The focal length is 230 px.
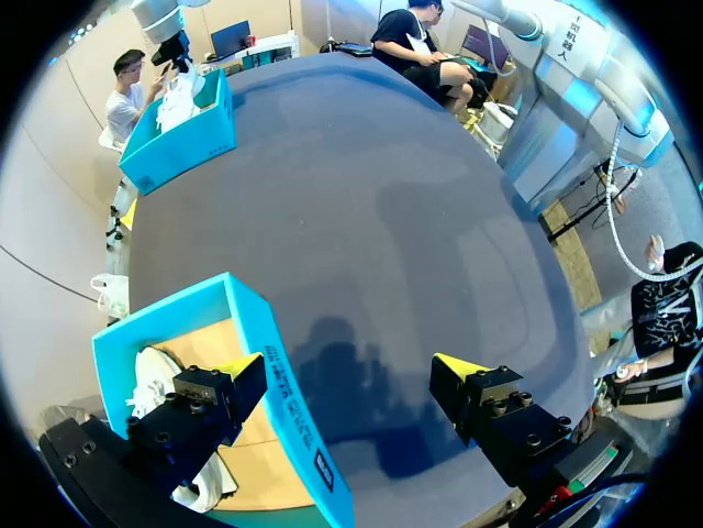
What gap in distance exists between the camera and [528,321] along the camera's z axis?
0.355 meters

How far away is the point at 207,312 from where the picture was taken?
27.7 centimetres

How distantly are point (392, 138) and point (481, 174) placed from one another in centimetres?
24.1

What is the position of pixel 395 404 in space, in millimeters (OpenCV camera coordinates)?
(71, 206, 307)

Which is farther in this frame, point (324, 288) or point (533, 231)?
point (533, 231)

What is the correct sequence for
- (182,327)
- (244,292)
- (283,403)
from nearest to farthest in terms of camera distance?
(283,403), (244,292), (182,327)

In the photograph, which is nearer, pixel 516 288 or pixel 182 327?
pixel 182 327

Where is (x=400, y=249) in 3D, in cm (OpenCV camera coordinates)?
(8.8, -3.5, 39.5)

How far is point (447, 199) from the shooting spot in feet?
1.445

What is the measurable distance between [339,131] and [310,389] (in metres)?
0.555

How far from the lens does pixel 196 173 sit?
451mm

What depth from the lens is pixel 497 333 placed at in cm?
34.7

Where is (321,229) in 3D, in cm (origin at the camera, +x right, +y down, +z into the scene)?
(-4.9, -7.0, 40.2)

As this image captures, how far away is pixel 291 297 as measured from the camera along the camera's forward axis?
0.359m

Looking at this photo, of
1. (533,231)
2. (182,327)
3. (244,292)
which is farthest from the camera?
(533,231)

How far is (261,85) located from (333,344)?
35.24 inches

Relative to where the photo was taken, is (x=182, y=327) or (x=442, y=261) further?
(x=442, y=261)

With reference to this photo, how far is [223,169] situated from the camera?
45.2 centimetres

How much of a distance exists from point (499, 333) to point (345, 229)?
0.341 m

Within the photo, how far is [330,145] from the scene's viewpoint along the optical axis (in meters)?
0.481

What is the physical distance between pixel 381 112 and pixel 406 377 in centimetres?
64.7

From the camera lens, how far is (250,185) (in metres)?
0.435

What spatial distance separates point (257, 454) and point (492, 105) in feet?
7.386
